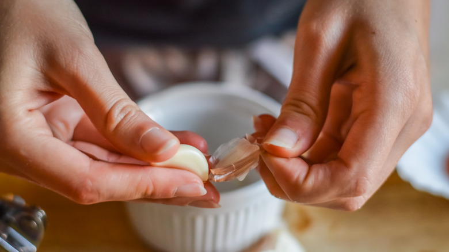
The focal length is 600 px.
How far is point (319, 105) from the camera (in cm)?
27.9
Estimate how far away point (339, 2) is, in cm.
28.3
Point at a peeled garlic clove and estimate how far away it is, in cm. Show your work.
Position in the image: (187, 161)
Edges: (151, 163), (208, 165)
Apparent size = sqrt((208 - 151)^2 + (165 - 163)^2) = 57 px
True size: about 2.6 cm
Distance = focal length * true size / apparent size = 600 * 2.6 / 57 = 27.4 cm
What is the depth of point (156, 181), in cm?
26.1
